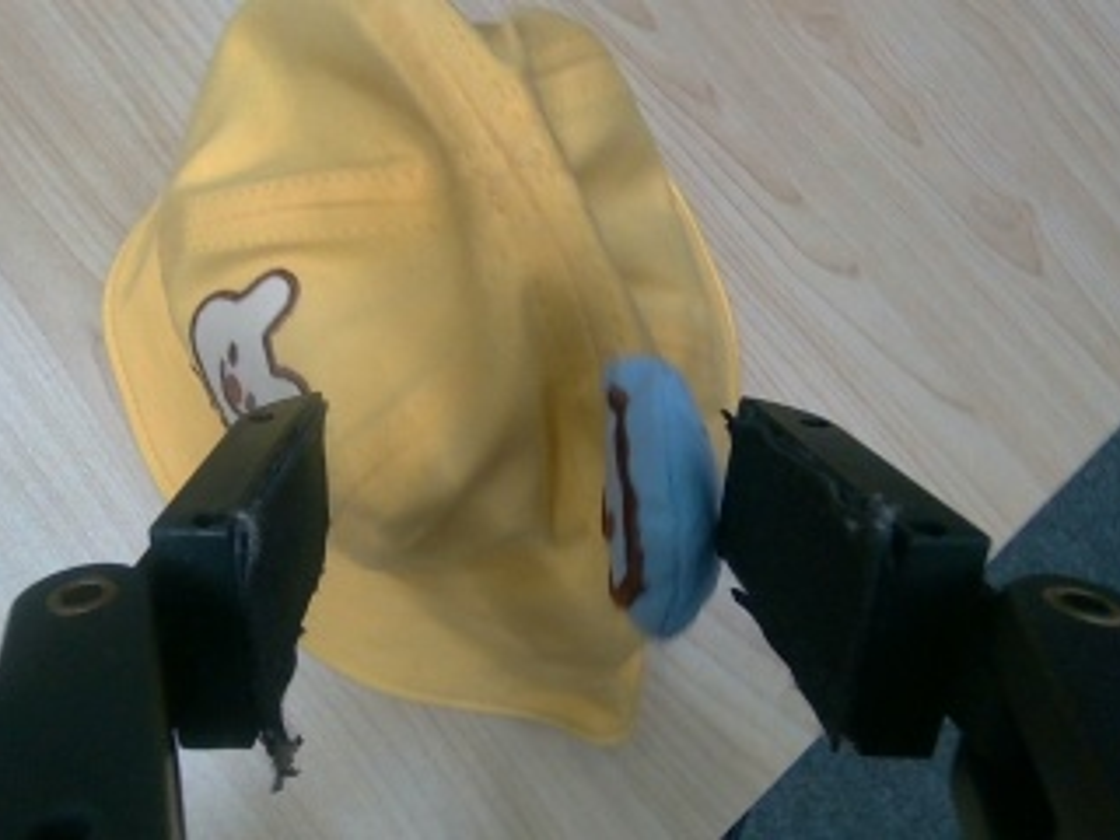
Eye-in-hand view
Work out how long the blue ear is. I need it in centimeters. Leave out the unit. 3.6
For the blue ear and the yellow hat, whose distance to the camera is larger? yellow hat
